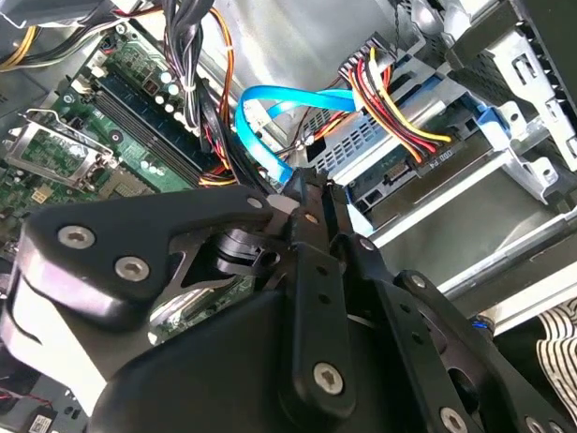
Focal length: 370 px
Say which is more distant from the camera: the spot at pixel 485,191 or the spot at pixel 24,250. It's the spot at pixel 485,191.
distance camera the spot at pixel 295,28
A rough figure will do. Its depth is about 283 millimetres.
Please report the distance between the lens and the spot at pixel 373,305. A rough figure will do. Approximately 96 millimetres.
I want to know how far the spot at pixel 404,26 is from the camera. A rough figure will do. Somewhere near 276 millimetres.
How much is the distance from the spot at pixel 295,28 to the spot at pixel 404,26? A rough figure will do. The distance is about 81 millimetres.
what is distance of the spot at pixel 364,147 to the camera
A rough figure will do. It's roughly 195 millimetres from the lens.
